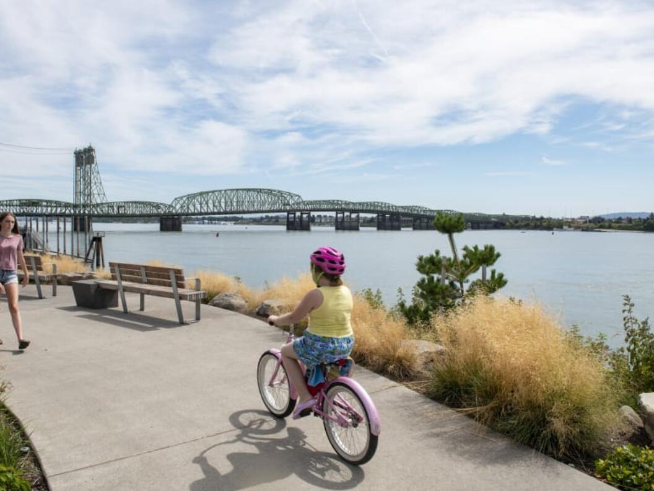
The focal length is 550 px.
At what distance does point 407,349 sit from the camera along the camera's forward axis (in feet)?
20.5

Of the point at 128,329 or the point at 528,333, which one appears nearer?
the point at 528,333

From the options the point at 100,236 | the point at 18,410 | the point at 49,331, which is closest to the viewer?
the point at 18,410

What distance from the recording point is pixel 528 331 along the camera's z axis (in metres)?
5.15

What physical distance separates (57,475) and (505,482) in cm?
299

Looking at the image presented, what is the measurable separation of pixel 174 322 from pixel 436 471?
590 centimetres

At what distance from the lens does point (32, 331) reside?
25.9 feet

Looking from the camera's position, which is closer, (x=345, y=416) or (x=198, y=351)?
(x=345, y=416)

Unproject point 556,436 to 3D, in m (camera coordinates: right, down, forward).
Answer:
(1.76, 1.46, 4.25)

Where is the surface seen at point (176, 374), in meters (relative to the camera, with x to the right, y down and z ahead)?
(-1.63, 1.39, 5.85)

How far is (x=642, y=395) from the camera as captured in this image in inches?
183

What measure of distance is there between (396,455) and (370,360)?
95.1 inches

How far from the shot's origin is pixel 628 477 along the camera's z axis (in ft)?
12.2

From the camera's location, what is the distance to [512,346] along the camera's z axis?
15.7 ft

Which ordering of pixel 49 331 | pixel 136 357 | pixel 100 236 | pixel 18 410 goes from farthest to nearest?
pixel 100 236 → pixel 49 331 → pixel 136 357 → pixel 18 410

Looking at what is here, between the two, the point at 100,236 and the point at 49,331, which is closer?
the point at 49,331

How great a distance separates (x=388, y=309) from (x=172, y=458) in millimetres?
8649

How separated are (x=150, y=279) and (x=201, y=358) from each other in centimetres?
310

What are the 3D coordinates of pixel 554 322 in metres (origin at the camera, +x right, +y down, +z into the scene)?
(2.37, 0.80, 5.77)

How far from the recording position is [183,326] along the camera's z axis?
27.7 feet

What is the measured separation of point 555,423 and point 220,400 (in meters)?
2.87

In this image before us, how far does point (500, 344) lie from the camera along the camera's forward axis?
4865 millimetres

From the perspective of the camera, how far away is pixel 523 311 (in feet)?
19.6
